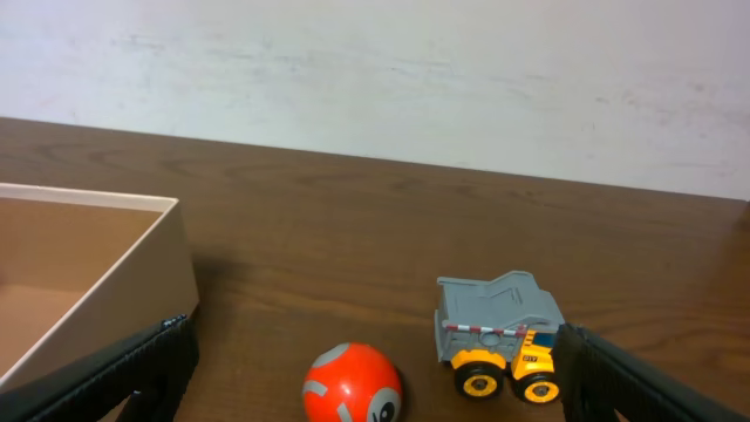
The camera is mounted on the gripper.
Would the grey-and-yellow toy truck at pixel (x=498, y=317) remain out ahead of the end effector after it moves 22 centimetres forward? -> no
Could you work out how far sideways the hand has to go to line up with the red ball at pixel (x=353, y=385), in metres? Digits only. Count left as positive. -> 0.01
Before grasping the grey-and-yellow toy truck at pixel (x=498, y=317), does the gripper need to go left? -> no
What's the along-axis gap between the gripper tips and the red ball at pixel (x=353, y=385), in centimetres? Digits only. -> 8
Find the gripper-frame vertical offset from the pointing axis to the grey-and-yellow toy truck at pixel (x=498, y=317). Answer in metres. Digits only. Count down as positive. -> 0.10
